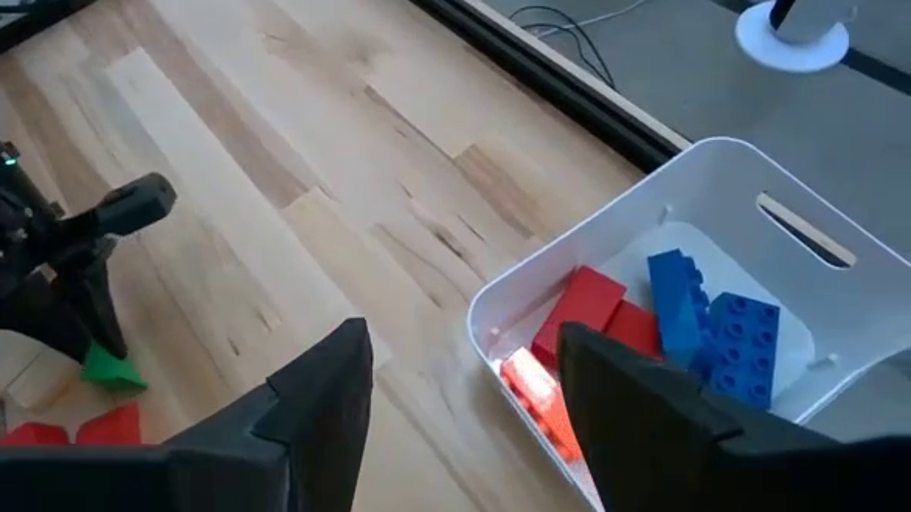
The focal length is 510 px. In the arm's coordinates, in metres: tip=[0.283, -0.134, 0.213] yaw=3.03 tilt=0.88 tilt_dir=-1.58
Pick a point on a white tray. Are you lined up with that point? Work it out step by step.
White tray: at (618, 244)
Where the gripper would land, going straight down: (487, 469)
Gap right in the image ≈ 0.093 m
Gap up in the image ≈ 0.132 m
Image right, in the arm's axes = (cos(yaw), sin(yaw)) = (cos(3.03), sin(3.03)) = (-0.994, 0.111)
Image up, in the arm's axes = (-sin(yaw), cos(yaw)) = (-0.111, -0.994)
Move = gap right × image right + gap up × image up = 0.093 × (-0.994, 0.111) + 0.132 × (-0.111, -0.994) = (-0.107, -0.121) m
Target = tip + move = (0.283, -0.134) + (-0.107, -0.121) = (0.176, -0.255) m
Length of the move = √((-0.107)² + (-0.121)²) = 0.162 m
Lined up (within 0.02 m)? 0.162 ≥ 0.02, so no
